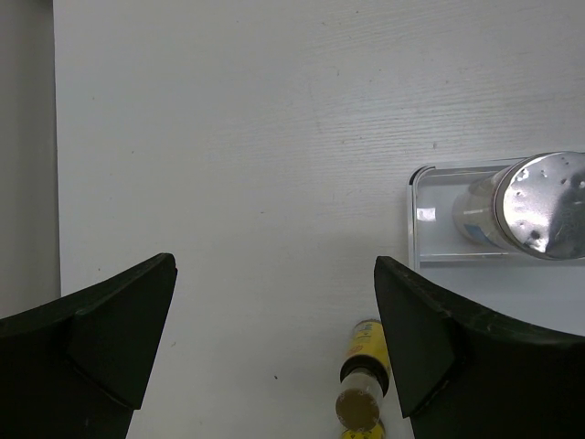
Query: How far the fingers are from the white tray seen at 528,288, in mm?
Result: 285 millimeters
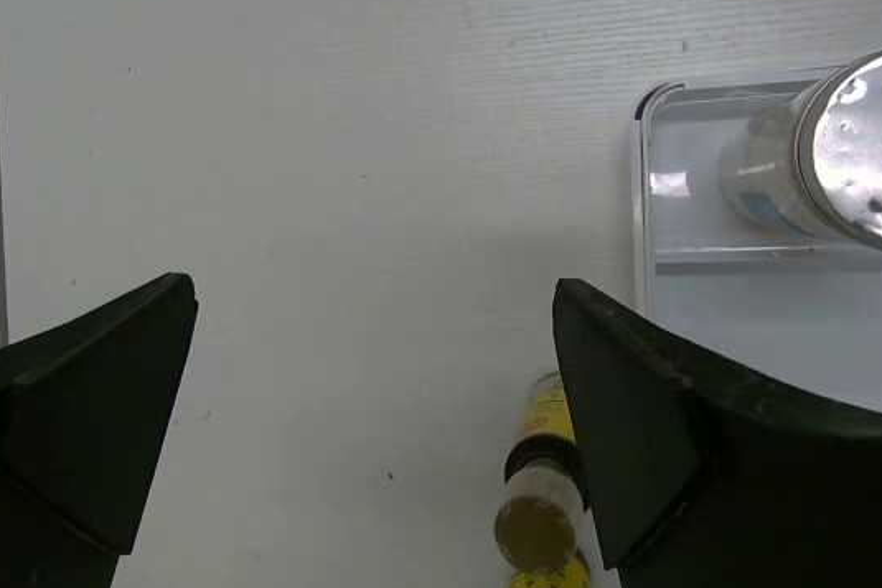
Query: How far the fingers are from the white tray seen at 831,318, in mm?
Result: 273 millimeters
